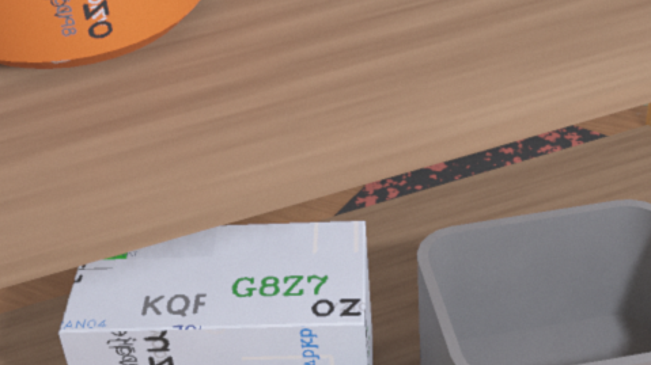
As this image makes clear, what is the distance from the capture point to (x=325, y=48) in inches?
12.47

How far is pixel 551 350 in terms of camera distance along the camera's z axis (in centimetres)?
54.0

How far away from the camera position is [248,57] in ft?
1.036

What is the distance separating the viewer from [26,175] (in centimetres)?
27.9

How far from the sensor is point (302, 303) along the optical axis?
1.546 ft

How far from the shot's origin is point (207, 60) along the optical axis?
1.037 feet

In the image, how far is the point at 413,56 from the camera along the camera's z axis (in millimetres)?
310

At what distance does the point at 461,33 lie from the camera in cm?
31.8
